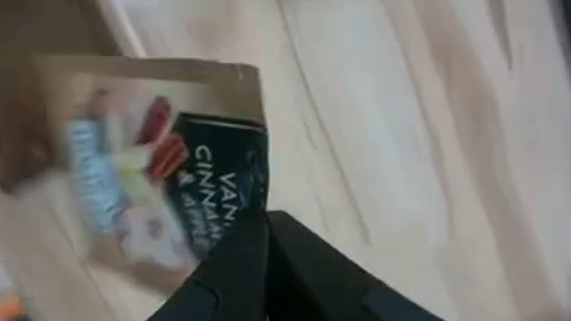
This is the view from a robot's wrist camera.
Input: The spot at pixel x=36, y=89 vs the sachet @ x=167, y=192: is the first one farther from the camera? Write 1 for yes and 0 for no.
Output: 1
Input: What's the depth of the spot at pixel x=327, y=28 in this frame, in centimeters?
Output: 30.6
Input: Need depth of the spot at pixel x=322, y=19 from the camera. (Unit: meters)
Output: 0.304
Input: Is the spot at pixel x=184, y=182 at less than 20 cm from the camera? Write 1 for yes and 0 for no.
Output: 1
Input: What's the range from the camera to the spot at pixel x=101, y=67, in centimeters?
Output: 12.4
